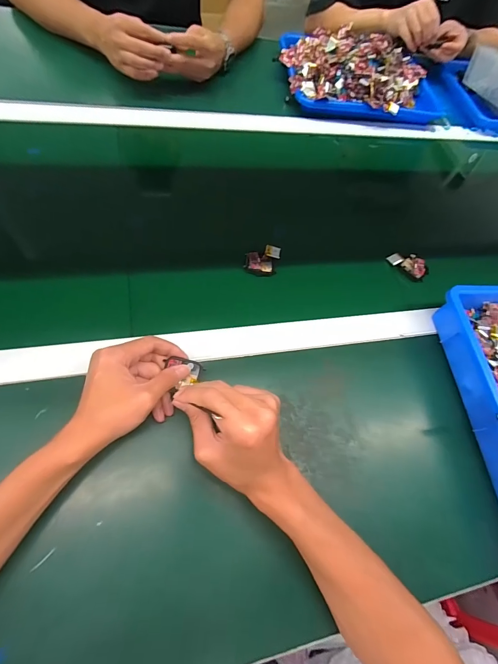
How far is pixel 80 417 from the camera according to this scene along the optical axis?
31.0 centimetres

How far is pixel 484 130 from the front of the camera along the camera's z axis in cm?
74.1

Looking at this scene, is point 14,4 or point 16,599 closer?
point 16,599

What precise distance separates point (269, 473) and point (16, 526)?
22.2 cm

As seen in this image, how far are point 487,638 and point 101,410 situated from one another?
1.057 metres

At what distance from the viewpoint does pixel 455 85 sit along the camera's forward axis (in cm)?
77.1

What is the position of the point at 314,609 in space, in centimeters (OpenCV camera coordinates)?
(6.5, 27.6, 32.6)

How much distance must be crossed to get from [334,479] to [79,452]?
0.909 ft

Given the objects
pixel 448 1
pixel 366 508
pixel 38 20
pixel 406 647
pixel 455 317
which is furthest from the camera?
pixel 448 1

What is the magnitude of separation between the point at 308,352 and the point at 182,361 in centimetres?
17.5

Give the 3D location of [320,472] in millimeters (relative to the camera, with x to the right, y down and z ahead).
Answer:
(84, 165, 385)

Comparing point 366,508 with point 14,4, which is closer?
point 366,508

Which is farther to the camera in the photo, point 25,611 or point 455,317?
point 455,317

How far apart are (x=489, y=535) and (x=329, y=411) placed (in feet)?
0.786

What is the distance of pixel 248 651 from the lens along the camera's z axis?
314mm

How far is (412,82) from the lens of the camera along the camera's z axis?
697 millimetres

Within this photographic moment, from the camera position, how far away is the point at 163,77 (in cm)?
67.5

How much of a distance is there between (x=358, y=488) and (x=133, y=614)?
0.264m

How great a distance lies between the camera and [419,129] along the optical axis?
0.716 meters

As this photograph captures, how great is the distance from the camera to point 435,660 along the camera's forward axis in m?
0.275

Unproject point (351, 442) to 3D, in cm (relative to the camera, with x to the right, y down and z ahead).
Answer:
(12.5, 13.5, 40.3)

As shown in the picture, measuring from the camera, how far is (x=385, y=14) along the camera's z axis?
749mm

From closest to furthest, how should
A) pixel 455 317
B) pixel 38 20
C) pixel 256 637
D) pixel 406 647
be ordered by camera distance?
pixel 406 647 < pixel 256 637 < pixel 455 317 < pixel 38 20
